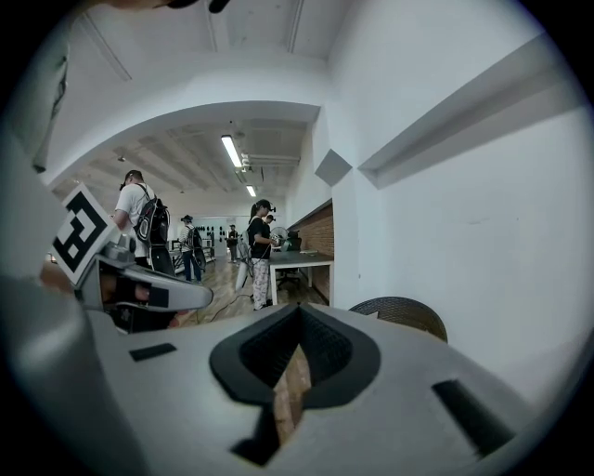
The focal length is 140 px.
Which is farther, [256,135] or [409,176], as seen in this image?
[256,135]

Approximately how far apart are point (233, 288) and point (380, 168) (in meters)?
3.074

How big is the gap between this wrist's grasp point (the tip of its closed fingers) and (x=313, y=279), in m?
2.690

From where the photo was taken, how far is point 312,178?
2.114 metres

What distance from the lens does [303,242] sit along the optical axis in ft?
11.548

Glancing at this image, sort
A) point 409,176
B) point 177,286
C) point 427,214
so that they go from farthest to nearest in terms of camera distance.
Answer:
point 409,176 > point 427,214 > point 177,286

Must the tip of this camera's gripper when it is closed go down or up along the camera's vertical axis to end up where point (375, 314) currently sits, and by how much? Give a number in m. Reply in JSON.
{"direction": "down", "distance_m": 0.407}

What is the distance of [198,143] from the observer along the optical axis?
261.7 cm

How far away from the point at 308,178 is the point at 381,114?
181.3 cm

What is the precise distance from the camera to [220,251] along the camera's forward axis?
202.65 inches

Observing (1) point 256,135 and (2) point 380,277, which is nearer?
(2) point 380,277

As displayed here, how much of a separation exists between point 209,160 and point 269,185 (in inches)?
90.00

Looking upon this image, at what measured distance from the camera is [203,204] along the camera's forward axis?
5.045 metres

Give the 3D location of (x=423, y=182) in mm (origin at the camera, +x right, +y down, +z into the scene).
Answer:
(620, -257, 536)

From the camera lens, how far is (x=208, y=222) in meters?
5.121

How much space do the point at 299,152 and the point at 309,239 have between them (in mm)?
2061

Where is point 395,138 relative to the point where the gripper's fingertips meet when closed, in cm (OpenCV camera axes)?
(47.4, -51.8, 40.9)

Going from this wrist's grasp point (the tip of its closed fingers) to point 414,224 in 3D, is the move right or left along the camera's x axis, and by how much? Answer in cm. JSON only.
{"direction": "right", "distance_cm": 61.5}

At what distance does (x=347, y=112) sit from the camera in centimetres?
86.1

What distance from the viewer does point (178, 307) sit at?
9.9 cm

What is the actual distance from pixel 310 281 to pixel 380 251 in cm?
208.0

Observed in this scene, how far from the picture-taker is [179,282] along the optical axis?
0.371 ft

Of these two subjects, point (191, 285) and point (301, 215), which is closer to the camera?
point (191, 285)

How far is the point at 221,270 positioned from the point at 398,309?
4862 mm

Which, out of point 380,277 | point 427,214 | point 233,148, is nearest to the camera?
point 427,214

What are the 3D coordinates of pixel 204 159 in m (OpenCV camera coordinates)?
(-2.771, -2.190, 3.347)

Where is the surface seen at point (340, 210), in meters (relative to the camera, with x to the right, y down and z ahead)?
(0.337, -0.195, 1.118)
